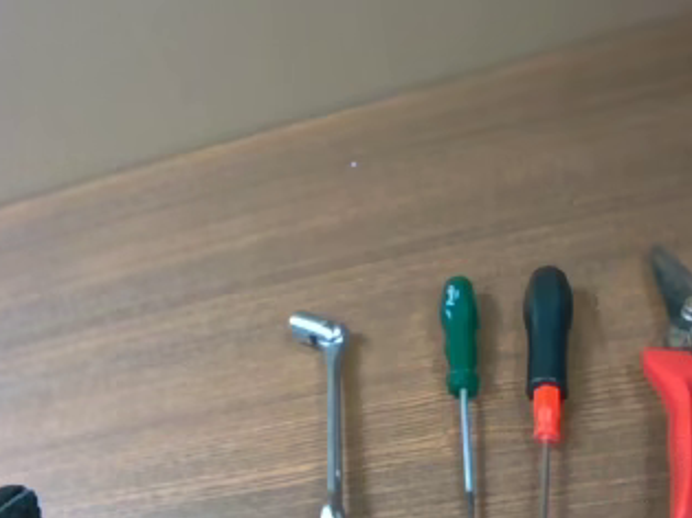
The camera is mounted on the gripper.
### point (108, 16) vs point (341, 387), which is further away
Point (108, 16).

